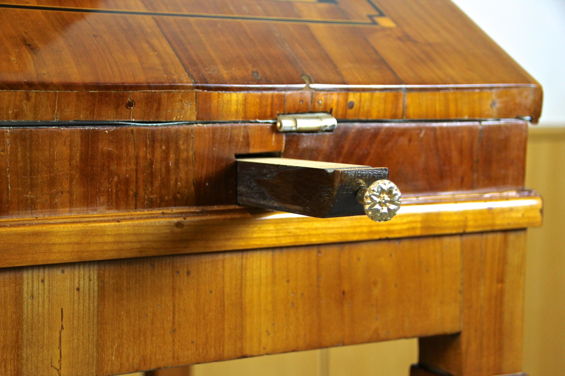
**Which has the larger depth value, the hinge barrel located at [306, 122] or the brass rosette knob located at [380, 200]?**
The hinge barrel.

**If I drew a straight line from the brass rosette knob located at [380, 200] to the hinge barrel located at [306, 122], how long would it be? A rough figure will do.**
13 centimeters.

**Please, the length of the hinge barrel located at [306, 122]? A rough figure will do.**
4 centimeters.

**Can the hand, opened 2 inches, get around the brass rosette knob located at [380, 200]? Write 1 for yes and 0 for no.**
1

